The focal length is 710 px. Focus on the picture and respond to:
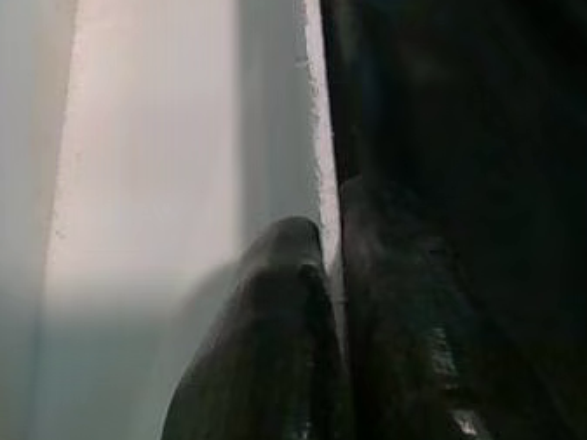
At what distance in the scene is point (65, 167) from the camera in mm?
154

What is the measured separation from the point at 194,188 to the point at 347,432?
0.276ft

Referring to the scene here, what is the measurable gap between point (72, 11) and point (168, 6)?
2.6cm

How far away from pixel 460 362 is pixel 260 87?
0.332 ft

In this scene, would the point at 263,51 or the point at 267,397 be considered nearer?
the point at 267,397

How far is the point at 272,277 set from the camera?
0.250 ft

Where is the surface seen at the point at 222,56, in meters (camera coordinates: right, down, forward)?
(-0.017, -0.038, 0.163)

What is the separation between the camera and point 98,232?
5.64 inches

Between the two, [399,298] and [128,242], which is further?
[128,242]

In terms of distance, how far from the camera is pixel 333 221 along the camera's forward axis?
0.085 m

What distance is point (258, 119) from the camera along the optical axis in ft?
0.489

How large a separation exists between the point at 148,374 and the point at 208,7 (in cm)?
9.5

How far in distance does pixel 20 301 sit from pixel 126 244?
0.022m

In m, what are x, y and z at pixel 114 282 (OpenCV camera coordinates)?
(-0.034, 0.012, 0.135)

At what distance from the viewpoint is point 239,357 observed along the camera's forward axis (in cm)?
6.8

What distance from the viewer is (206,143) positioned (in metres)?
0.149

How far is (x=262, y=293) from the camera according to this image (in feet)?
0.243

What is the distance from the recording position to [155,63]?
0.167 meters

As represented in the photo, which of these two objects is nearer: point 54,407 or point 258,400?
point 258,400

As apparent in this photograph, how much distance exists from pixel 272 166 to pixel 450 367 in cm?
8.1

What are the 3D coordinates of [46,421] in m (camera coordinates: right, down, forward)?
(-0.043, 0.035, 0.124)
